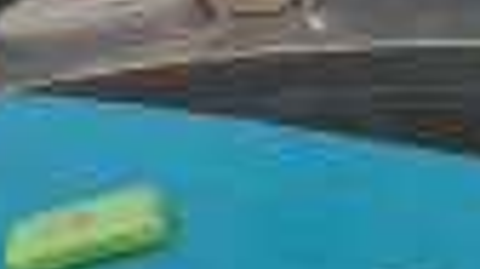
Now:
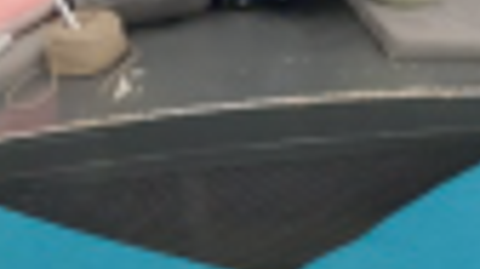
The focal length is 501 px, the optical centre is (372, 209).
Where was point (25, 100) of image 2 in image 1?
[191, 32]
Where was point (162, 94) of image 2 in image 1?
[369, 29]
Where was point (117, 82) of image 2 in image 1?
[306, 20]
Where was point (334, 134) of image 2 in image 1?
out of view
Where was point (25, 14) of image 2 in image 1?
out of view
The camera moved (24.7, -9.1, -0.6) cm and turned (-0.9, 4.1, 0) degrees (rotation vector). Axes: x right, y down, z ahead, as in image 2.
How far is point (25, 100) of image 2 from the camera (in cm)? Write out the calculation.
Same point in image 1: (191, 32)
Lens distortion: too large to triangulate
Depth by eye ~ 62.6 cm
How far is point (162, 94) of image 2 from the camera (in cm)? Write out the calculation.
Same point in image 1: (369, 29)
Lens distortion: too large to triangulate
Depth by eye ~ 65.4 cm
